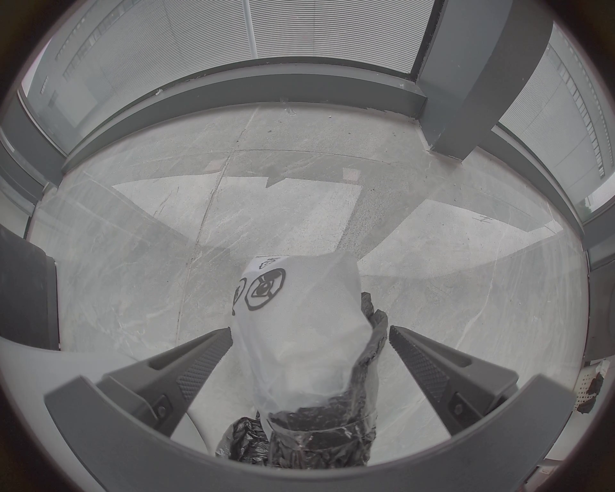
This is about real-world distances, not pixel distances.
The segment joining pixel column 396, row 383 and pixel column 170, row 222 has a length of 32.2 centimeters.
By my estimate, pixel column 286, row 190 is 19.4 centimeters from the camera.
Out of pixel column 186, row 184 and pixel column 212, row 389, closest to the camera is pixel column 212, row 389.
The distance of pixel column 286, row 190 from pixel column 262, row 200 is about 3.2 centimeters.
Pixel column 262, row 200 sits 18.9 centimeters from the camera.
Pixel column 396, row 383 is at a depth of 12.4 centimeters.
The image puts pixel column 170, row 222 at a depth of 18.2 centimeters.
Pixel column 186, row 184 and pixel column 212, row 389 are 25.7 centimeters apart.
